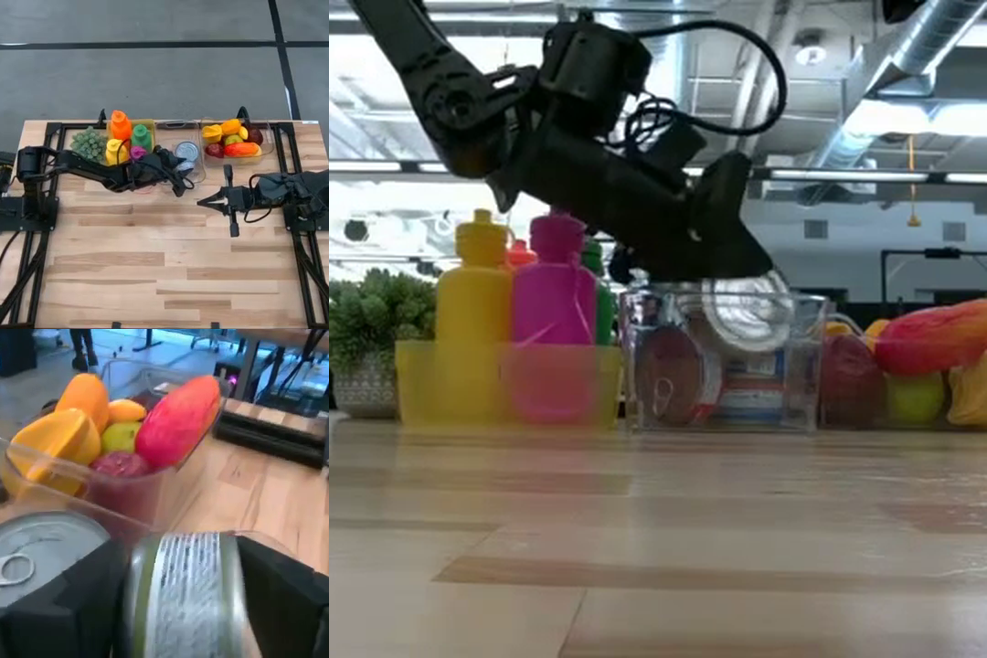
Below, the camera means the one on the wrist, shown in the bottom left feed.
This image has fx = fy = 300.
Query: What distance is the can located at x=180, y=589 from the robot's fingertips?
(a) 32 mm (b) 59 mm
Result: (a) 32 mm
